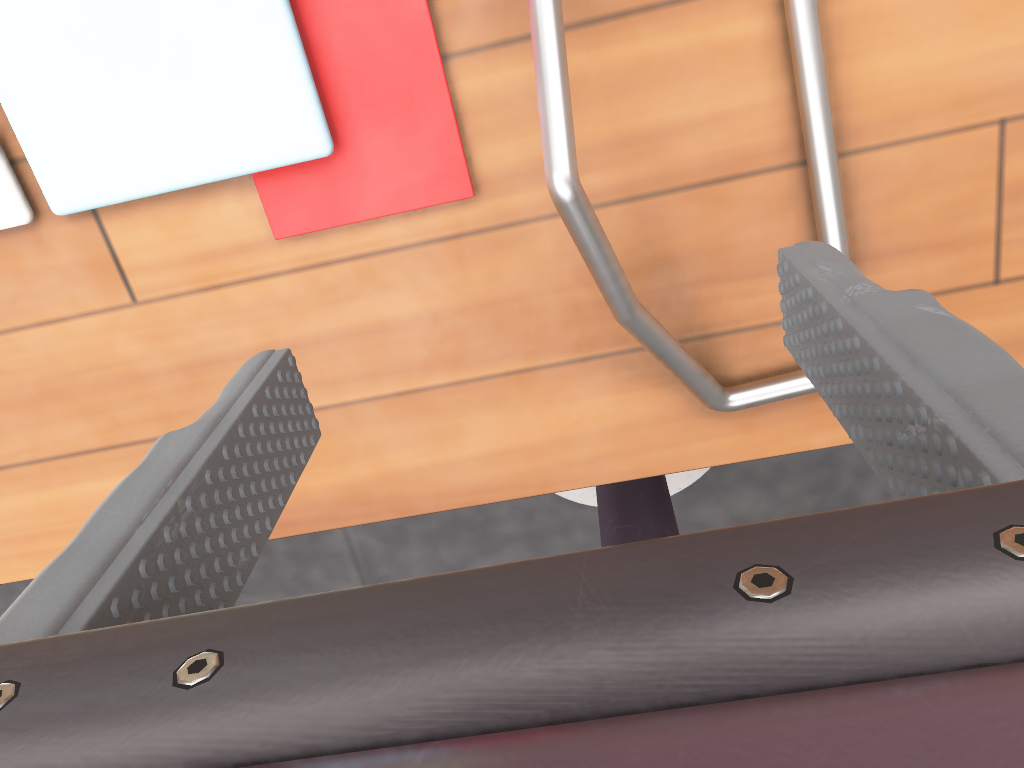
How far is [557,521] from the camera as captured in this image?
4.456 feet

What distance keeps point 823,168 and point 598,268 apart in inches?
4.14

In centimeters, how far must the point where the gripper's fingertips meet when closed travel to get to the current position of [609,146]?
17.4

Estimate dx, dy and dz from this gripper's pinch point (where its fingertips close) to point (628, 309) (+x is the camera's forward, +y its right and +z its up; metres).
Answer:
(0.126, 0.040, 0.020)

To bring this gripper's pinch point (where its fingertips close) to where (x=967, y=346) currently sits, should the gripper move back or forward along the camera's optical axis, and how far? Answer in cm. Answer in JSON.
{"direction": "back", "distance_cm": 7.0}

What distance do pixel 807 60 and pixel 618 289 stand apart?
11.2 cm

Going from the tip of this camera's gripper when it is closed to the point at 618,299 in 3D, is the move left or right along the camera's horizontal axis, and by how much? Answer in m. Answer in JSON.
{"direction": "right", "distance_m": 0.035}

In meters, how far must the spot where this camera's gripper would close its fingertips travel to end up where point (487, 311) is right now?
0.182

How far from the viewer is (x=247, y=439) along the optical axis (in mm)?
157

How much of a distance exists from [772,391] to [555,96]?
17.3 cm

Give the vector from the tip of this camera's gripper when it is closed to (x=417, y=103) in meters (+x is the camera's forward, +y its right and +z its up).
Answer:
(0.138, -0.043, 0.104)

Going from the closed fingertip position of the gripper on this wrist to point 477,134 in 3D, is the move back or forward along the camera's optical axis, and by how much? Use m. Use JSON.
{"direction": "forward", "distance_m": 0.146}

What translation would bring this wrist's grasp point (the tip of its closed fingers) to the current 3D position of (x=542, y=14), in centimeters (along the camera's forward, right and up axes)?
(8.0, 0.5, 11.3)

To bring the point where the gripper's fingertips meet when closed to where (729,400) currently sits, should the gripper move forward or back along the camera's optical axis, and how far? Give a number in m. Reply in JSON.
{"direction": "forward", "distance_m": 0.182}

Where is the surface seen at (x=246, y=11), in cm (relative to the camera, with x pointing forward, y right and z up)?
(30.2, -10.0, 14.0)

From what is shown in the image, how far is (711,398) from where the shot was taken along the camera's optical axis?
1.187 ft

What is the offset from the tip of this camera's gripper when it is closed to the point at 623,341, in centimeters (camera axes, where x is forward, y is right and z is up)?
(18.3, 4.6, 1.1)

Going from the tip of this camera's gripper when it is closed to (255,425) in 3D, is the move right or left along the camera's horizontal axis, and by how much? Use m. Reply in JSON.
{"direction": "left", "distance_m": 0.056}

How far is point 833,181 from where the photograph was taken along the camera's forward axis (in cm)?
32.3

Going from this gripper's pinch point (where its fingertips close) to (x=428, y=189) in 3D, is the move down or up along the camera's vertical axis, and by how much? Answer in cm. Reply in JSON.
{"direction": "up", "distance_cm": 7.3}
